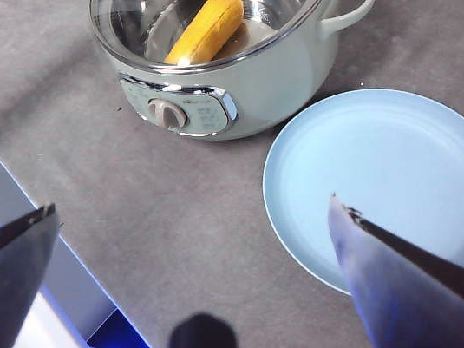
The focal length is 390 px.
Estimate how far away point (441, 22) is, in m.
0.44
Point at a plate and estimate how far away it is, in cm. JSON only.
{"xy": [385, 148], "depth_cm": 37.7}
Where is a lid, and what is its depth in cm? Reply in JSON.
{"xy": [144, 3], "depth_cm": 45.1}
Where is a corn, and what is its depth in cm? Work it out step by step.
Pixel: (218, 20)
Edge pixels: (192, 21), (222, 44)
Size in pixels = sqrt((222 - 192)**2 + (44 - 21)**2) = 38 px
Real size ~ 4.0 cm
Depth = focal length * real size / size in pixels = 390 * 4.0 / 38 = 41.1 cm
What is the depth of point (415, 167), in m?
0.36
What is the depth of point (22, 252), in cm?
8.8
